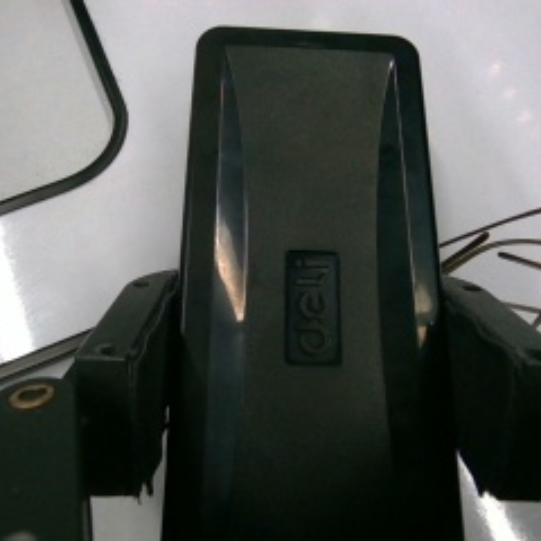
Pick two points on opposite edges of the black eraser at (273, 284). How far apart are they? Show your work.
True size ≈ 4.1 cm
Edge pixels: (183, 284), (438, 284)
Size in the image = 438 - 183 = 255 px
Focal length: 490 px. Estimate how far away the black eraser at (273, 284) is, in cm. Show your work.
Depth = focal length × true size / size in the image = 490 × 4.1 / 255 = 7.9 cm
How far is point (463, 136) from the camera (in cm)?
13.6
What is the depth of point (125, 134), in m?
0.131
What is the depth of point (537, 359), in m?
0.063
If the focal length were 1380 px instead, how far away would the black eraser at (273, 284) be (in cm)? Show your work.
Depth = focal length × true size / size in the image = 1380 × 4.1 / 255 = 22.2 cm
